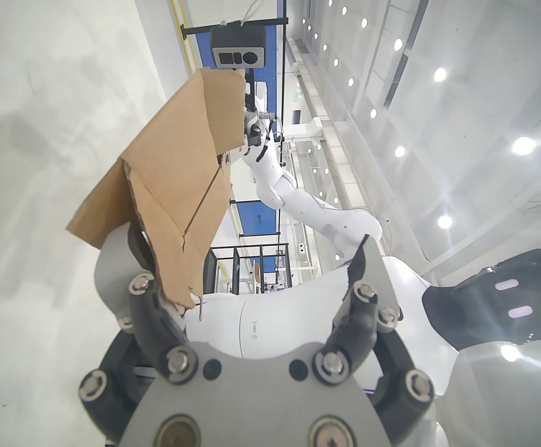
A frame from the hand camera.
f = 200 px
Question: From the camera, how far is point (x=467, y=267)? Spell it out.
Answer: one hundred twenty-five inches

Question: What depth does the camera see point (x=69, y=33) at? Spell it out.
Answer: nine inches

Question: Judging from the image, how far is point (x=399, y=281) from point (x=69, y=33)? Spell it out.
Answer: twenty-six inches

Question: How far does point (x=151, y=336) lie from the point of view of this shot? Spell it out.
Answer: three inches

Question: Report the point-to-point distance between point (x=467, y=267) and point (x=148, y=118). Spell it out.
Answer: one hundred eighty-six inches

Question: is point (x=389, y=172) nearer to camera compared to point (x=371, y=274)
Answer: no

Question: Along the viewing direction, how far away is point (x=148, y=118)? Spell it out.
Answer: seventeen inches

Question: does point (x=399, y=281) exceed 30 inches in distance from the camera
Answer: no

